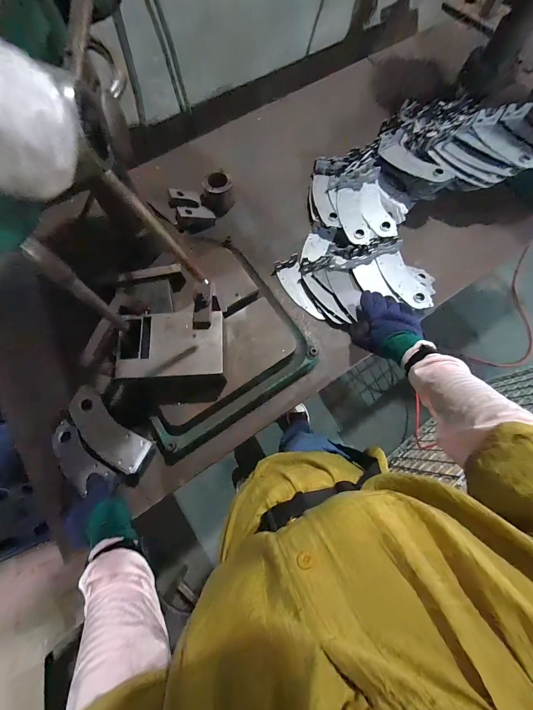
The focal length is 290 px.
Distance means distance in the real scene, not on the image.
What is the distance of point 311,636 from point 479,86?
1.269 meters

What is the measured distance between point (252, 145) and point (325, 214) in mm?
287

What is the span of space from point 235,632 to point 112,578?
0.950 ft

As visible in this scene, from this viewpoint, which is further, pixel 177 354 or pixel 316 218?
pixel 316 218

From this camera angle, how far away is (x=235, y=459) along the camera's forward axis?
127.5 centimetres

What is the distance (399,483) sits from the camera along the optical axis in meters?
0.287

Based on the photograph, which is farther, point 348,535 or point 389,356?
point 389,356

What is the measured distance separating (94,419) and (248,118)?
31.89 inches

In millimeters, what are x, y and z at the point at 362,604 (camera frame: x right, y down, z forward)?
(61, 158, 182)

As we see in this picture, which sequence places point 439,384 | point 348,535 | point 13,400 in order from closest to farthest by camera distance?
point 348,535 → point 439,384 → point 13,400

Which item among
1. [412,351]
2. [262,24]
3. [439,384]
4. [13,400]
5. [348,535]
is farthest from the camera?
[262,24]

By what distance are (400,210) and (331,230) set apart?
174 millimetres

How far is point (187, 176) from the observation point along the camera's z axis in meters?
0.806

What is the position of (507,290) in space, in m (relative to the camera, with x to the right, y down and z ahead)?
(1.227, -0.328, 1.464)

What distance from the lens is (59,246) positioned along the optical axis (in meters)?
0.601

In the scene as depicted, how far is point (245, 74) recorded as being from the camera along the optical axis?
1.162 metres

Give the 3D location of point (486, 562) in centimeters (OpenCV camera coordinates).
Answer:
(13.3, 12.5, 17.4)

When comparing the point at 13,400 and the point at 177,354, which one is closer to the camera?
the point at 177,354

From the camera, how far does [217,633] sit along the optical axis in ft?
0.654

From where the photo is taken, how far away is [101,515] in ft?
1.480

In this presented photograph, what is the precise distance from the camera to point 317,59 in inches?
48.79

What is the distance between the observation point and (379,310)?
1.958ft

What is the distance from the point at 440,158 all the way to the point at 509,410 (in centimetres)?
66.5
